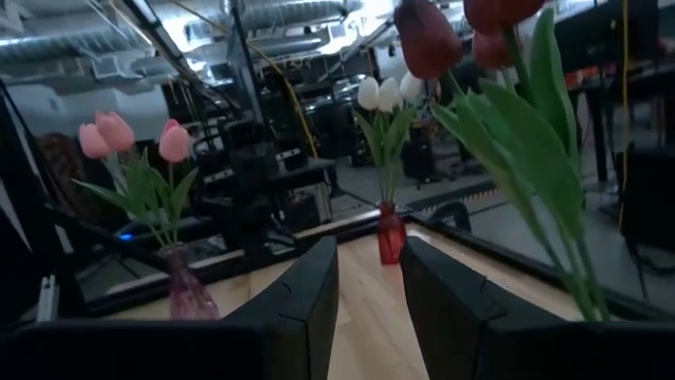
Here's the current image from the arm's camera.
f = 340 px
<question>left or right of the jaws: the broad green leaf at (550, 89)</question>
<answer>Right, no doubt.</answer>
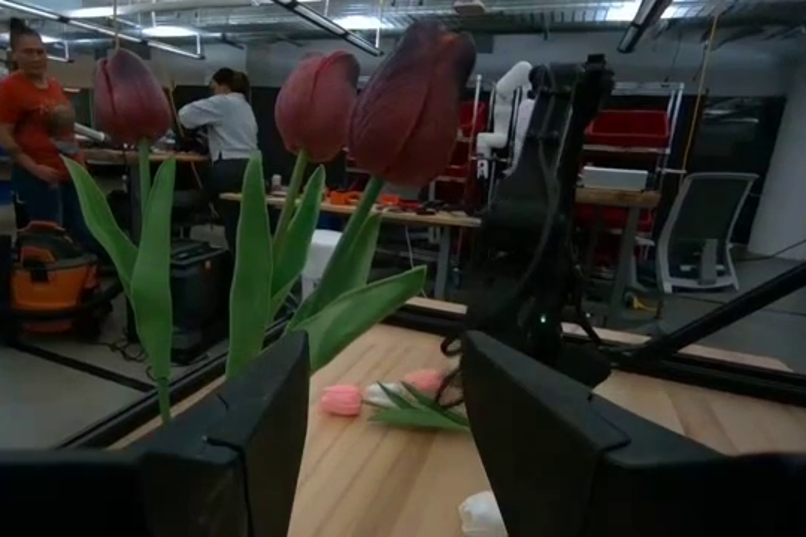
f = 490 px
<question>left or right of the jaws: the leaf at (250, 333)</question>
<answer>Left, no doubt.</answer>
